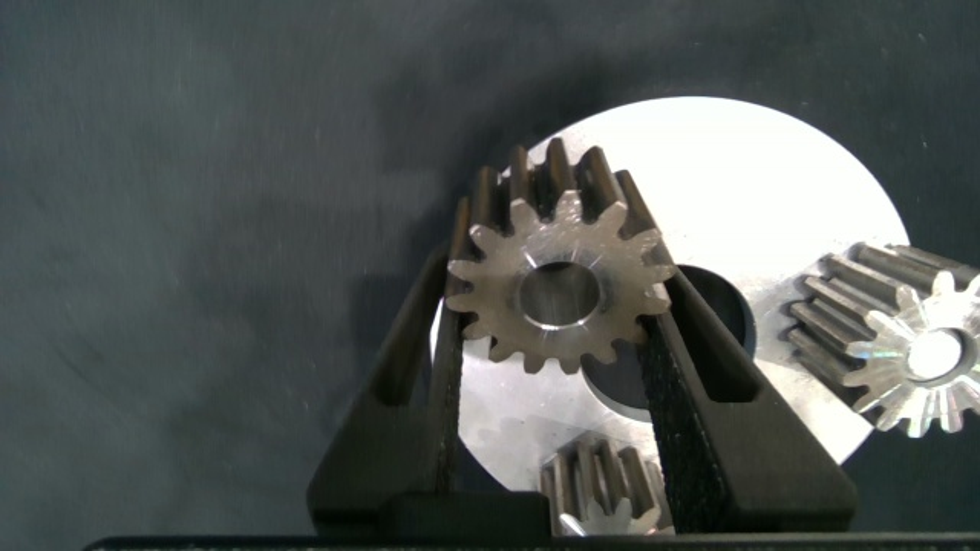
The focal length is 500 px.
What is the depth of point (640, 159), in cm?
12.1
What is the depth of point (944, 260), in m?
0.115
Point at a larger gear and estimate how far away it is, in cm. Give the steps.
Position in the image: (584, 207)
Opposite edges: (461, 311), (645, 210)
Size in the image = sqrt((645 - 461)^2 + (311 - 210)^2) = 210 px
Real size ≈ 3.9 cm
Distance = focal length * real size / size in the image = 500 * 3.9 / 210 = 9.3 cm
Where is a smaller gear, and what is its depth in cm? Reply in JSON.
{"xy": [885, 335], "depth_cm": 11.1}
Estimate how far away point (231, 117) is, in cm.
13.7
